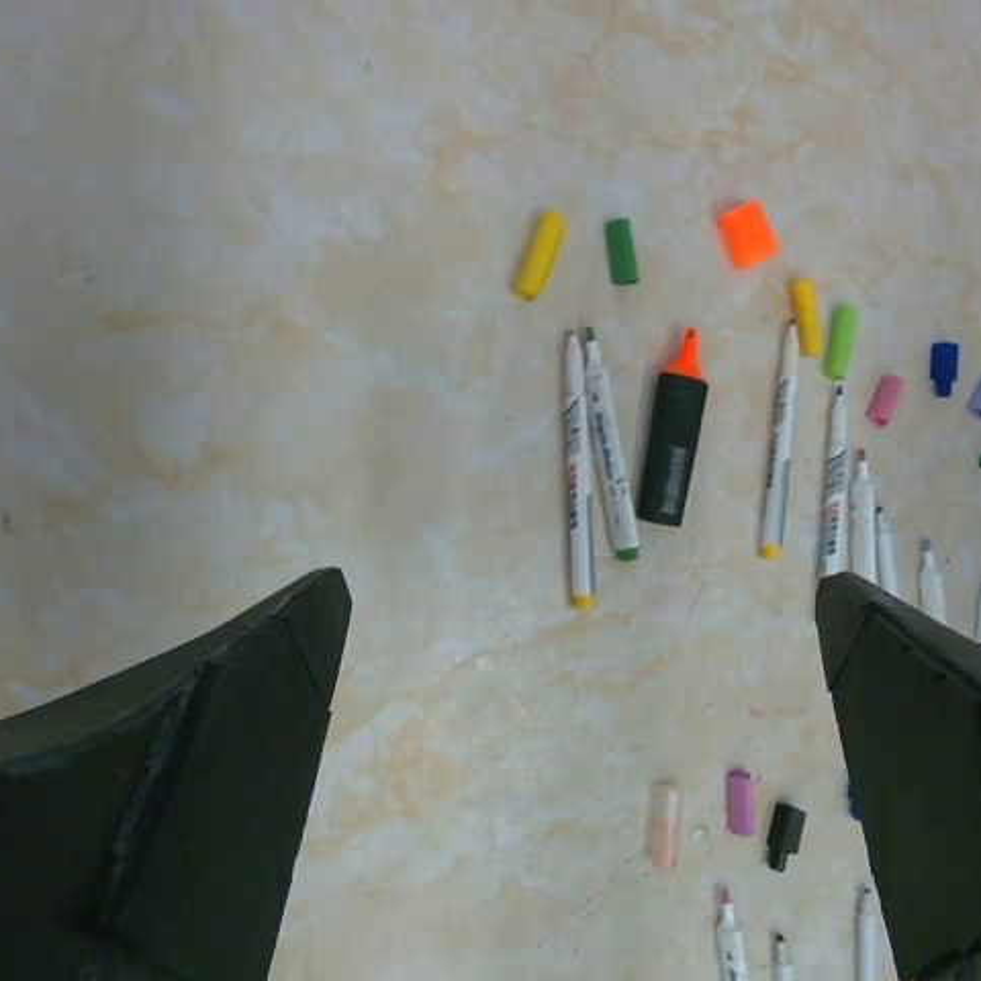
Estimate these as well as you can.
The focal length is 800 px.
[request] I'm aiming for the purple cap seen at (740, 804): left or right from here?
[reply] Hmm, right.
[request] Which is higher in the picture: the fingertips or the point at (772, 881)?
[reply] The fingertips are higher in the picture.
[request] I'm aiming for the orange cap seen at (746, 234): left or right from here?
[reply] Hmm, right.
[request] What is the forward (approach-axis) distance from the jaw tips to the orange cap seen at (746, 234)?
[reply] 29.2cm or so.
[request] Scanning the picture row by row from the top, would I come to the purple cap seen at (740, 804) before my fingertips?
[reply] No.
